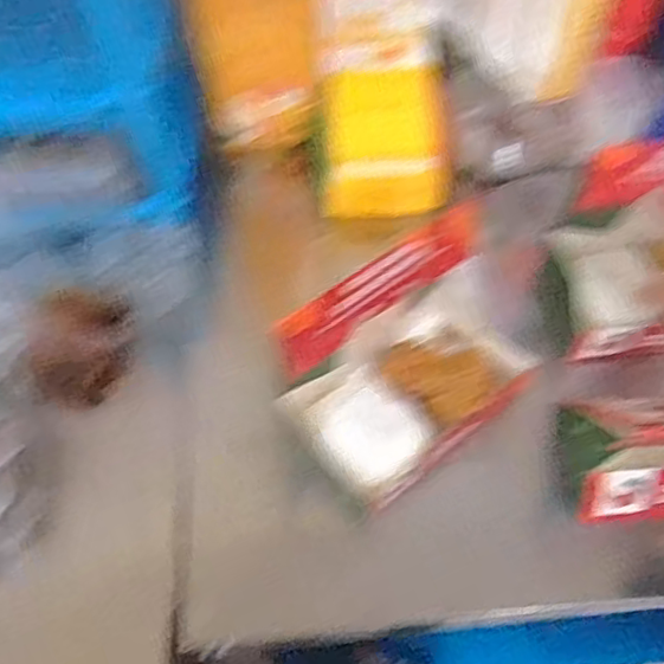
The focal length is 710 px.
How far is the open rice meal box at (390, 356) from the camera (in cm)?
53.8
